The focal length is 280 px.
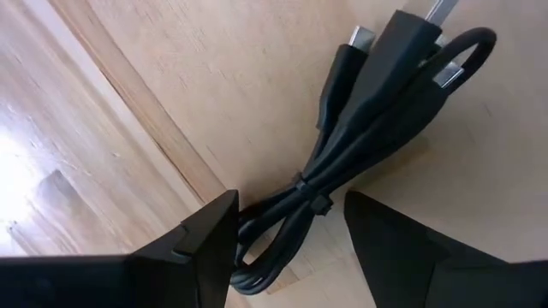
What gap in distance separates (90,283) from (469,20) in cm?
10.7

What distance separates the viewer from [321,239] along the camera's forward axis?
10.3 centimetres

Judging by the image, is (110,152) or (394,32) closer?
(394,32)

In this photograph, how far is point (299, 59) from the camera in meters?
0.08

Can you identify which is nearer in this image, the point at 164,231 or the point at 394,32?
the point at 394,32

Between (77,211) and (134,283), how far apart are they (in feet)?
0.30

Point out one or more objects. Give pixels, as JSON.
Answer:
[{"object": "black cable", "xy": [360, 154]}]

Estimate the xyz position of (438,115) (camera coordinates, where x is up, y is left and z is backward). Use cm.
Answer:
(1.3, -5.2, -8.8)

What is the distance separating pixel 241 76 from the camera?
8.6cm

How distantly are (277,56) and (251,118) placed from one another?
0.02 meters

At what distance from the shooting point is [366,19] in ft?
0.26

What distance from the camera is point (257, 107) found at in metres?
0.09

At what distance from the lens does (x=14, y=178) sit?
4.16 inches

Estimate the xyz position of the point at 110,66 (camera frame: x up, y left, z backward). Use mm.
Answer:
(29, 54, -90)

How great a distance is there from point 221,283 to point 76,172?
7.0cm

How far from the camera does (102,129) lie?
0.315ft

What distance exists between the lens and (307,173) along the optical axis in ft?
0.27
